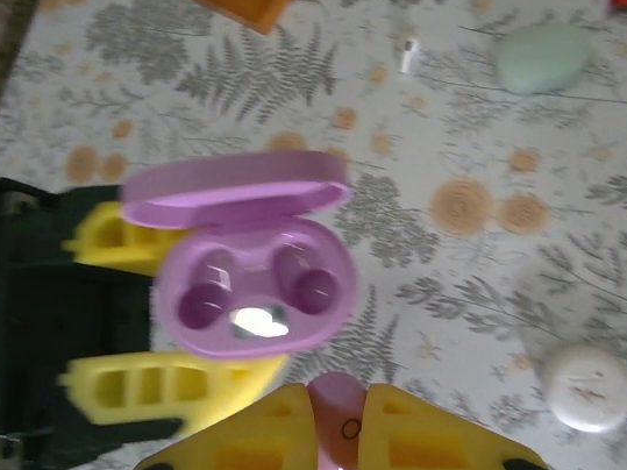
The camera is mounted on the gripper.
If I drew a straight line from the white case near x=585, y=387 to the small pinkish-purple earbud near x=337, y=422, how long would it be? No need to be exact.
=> 24 centimetres.
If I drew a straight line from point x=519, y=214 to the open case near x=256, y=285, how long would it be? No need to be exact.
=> 24 centimetres.
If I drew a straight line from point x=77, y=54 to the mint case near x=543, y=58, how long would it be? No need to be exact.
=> 45 centimetres.
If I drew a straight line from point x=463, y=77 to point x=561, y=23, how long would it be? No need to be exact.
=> 7 centimetres.
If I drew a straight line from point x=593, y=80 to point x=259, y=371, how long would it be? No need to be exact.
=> 31 centimetres.
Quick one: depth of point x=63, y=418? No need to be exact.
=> 14 centimetres.
